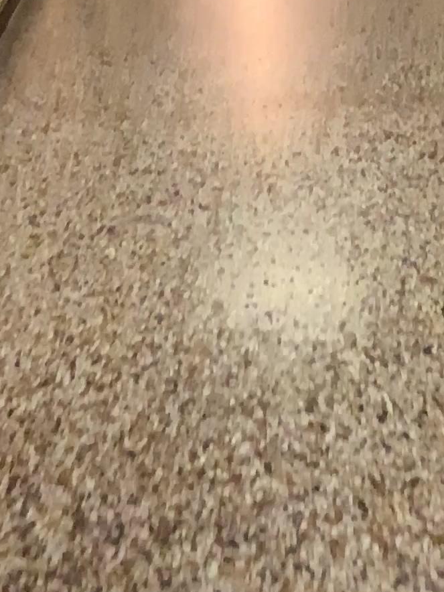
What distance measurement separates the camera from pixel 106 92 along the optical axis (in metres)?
3.90

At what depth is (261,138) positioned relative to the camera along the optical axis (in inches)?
135

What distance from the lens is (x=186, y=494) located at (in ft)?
6.60

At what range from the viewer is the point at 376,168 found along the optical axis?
3.17 m

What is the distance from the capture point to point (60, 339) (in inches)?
99.1

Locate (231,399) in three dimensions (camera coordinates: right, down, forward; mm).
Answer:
(21, 215, 2249)

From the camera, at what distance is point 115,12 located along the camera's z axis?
15.5 ft

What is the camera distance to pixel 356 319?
2473 millimetres

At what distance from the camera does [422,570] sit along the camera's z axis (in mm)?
1800

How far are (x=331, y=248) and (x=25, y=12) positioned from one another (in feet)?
8.59

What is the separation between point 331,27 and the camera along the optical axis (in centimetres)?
435

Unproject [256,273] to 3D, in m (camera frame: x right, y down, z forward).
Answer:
(0.09, -0.06, 2.69)

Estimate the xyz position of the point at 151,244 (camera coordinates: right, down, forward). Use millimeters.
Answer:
(-188, -140, 2872)
